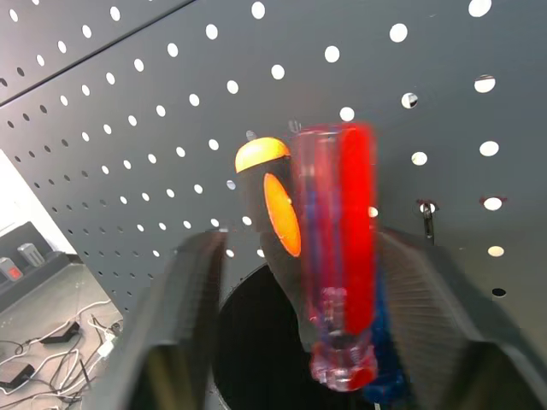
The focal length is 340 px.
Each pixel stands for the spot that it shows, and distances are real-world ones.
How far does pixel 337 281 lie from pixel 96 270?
1.034 feet

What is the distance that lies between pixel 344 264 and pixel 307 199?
0.073ft

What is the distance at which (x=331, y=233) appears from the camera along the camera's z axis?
99 millimetres

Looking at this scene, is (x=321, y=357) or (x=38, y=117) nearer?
(x=321, y=357)

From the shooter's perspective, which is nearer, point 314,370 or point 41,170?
point 314,370

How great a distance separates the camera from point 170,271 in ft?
0.242

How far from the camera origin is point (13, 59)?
0.231 meters

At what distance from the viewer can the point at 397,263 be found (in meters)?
0.087

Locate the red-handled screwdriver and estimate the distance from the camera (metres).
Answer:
(341, 257), 0.100 metres

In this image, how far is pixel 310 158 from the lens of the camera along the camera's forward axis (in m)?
0.098

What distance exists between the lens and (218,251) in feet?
0.287

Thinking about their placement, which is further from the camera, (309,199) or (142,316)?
(309,199)

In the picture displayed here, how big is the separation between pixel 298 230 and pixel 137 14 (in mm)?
152

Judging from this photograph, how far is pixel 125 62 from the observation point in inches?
7.76

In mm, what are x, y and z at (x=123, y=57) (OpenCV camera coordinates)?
(-88, -88, 196)

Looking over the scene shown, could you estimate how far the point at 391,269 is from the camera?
0.297 ft

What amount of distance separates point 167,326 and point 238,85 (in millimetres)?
144

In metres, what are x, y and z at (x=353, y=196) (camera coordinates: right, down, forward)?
(0.023, -0.003, 0.096)
